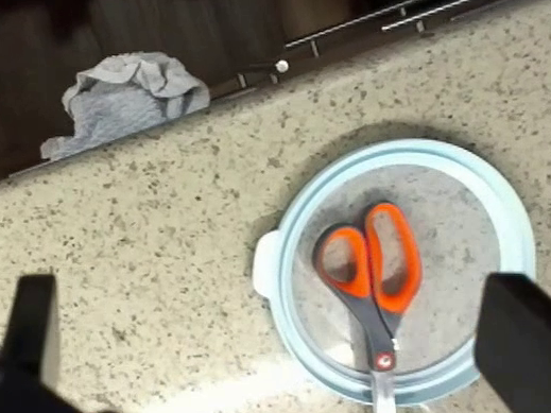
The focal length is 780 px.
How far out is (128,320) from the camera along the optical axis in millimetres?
521

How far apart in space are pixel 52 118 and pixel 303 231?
0.86 metres

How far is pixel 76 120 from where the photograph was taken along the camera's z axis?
1.916 ft

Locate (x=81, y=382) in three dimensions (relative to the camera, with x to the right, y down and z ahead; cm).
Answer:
(-13.2, 12.1, 51.7)

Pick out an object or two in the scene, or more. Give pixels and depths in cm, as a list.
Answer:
- round lid (468, 166): 56.3 cm

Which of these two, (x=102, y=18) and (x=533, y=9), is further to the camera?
(x=102, y=18)

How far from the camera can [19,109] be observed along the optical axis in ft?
4.17

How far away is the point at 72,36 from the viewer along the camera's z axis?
127.9 centimetres

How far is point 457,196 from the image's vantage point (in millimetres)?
574

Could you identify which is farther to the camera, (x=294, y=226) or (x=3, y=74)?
(x=3, y=74)

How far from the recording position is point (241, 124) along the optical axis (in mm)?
523

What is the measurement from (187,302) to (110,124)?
5.83 inches

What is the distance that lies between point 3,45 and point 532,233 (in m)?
0.95

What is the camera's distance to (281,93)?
53.0 centimetres

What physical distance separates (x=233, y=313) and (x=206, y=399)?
0.212 ft

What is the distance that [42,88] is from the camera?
127.7 centimetres

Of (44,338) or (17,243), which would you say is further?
(17,243)

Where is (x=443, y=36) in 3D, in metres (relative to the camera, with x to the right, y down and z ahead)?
(0.109, -0.114, 0.557)
